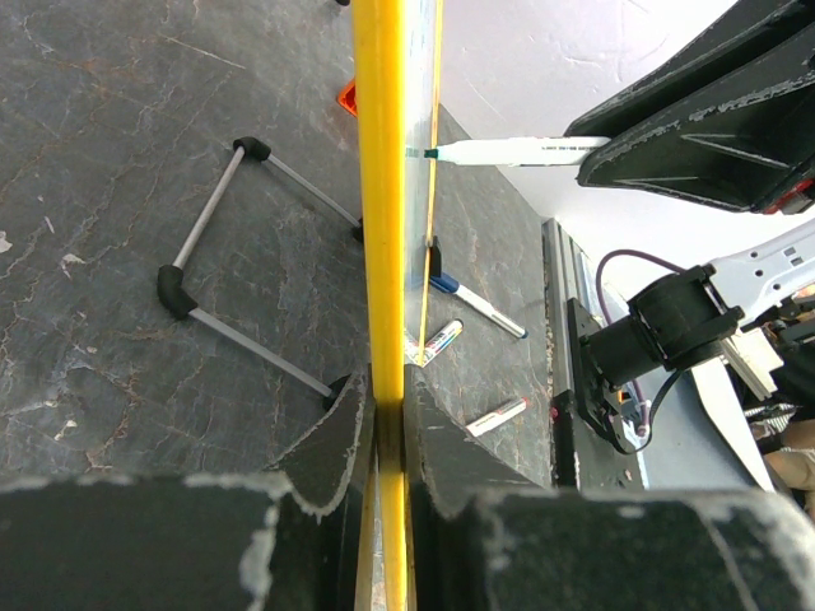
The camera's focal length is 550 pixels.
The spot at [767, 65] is 23 cm above the table.
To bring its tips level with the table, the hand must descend 11 cm.
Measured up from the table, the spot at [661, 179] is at 19 cm.
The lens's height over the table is 20 cm.
